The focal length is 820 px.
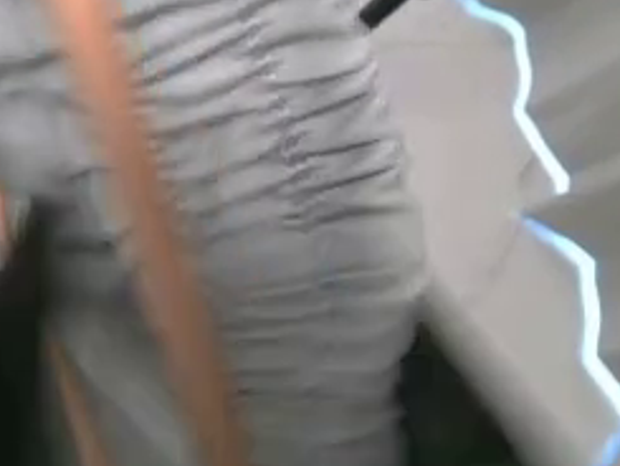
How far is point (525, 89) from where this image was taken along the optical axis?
1500mm

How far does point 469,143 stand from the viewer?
1425 millimetres

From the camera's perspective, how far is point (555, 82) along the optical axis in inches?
57.42

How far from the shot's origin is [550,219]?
1440 millimetres

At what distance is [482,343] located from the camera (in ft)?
4.369

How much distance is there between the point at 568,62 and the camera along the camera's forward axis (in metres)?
1.442

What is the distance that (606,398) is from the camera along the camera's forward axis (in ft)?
4.646

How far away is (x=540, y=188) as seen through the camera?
4.804ft

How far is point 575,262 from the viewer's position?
4.755 feet
